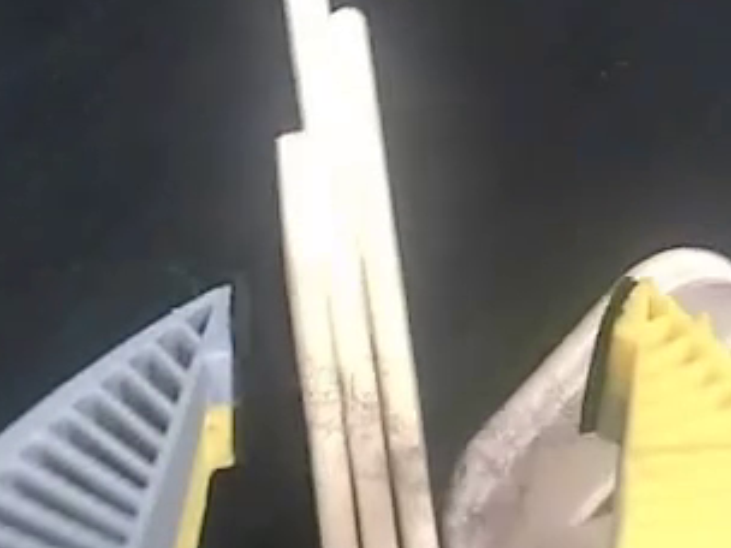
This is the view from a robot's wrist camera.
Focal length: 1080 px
What is the true 3D distance from the surface at <467, 299> to the surface at <717, 210>? Report lengths in centimeters. A rough figure will do.

I'd say 5 cm.

Which is the more distant of the surface at <520, 215> and the surface at <121, 493>?

The surface at <520, 215> is farther.

Estimate the camera's range to the surface at <717, 210>. Report lengths in centimeters. A rough figure will do.

I'd estimate 20 cm.

depth of the surface at <559, 49>
Report lengths in centimeters. A rough figure will do.

Depth: 18 cm.

From where this photo was taken, how far away is the surface at <518, 417>? Report lengths in centimeters. A rough figure will do.

19 cm or so.

Please tell me the depth of the surface at <361, 97> as seen from the camera. Report lengths in centimeters. A rough figure will do.

It's 16 cm away.

